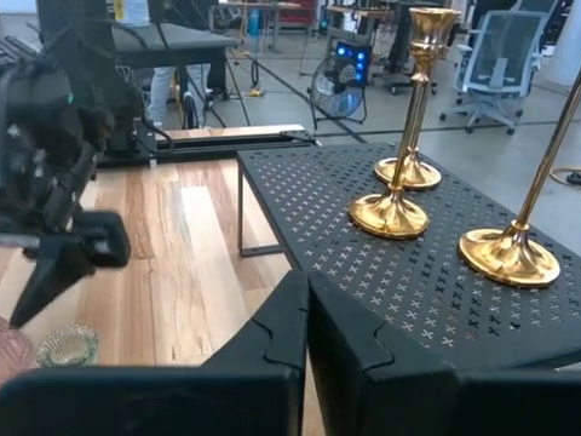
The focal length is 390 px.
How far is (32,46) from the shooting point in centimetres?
104.6

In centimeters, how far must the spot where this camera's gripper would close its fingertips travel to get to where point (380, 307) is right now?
14.6

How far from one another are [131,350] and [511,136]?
3814 mm

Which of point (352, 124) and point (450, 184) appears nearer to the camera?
point (450, 184)

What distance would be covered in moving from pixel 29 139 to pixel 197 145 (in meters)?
0.436

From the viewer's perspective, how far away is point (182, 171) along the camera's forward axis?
68.8cm

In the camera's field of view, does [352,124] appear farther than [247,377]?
Yes

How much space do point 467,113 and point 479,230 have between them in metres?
3.877

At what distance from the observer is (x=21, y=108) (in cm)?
31.8

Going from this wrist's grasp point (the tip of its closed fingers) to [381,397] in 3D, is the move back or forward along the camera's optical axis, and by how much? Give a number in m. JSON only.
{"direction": "back", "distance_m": 0.055}

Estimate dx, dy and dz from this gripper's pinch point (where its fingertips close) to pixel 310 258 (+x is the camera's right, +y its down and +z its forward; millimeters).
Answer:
(9, 9, 170)

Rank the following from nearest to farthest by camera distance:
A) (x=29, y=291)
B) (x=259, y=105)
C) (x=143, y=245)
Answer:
(x=29, y=291), (x=143, y=245), (x=259, y=105)

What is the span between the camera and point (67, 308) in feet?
1.294

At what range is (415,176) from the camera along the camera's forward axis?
15.38 inches

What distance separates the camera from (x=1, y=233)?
1.085 ft

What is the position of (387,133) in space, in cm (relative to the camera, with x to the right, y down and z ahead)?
(80.3, -69.7, 333.3)

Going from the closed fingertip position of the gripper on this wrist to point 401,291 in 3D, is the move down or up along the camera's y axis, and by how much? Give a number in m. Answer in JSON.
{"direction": "down", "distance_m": 0.028}

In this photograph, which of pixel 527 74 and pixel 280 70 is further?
pixel 280 70

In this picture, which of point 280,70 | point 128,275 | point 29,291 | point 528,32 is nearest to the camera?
point 29,291

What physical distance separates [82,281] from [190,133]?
1.497ft

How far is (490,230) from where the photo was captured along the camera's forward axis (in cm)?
31.3

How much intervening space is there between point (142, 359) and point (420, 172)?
31.8cm

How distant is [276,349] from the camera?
0.064 m

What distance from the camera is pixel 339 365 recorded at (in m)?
0.073

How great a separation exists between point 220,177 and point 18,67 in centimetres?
36.8

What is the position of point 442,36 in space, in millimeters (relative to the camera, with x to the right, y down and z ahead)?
(93, -111, 248)

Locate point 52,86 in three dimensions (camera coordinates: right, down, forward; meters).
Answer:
(-0.211, -0.117, 0.340)
